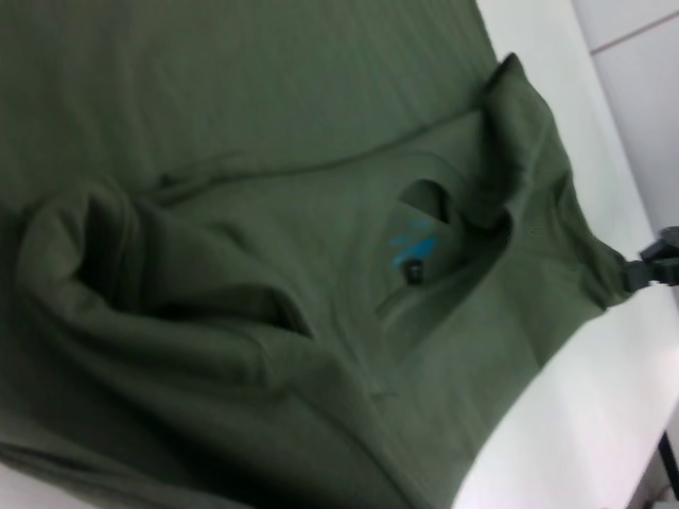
Quick one: depth of pixel x=232, y=198, in inches?

Around 10.7 inches

Find the distance between pixel x=179, y=42 and the camera. Give it in inches.

Around 10.9 inches

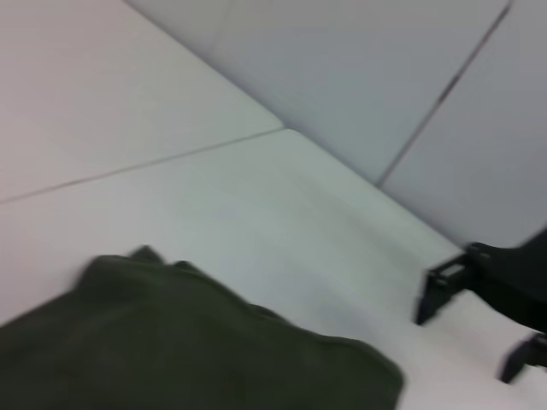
Quick one: depth of pixel x=426, y=36, in inches?

Around 28.8 inches

Find the distance between pixel x=149, y=21 and the camera. Give it in inches.

Around 36.4 inches

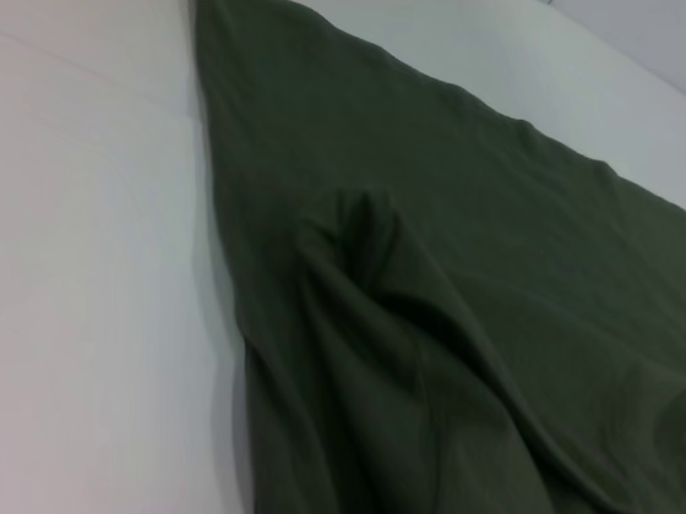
Quick one: depth of pixel x=419, y=82, in inches?

Around 19.3 inches

Find the distance between pixel x=36, y=334 and the camera. Give it in inches.

Around 8.0 inches

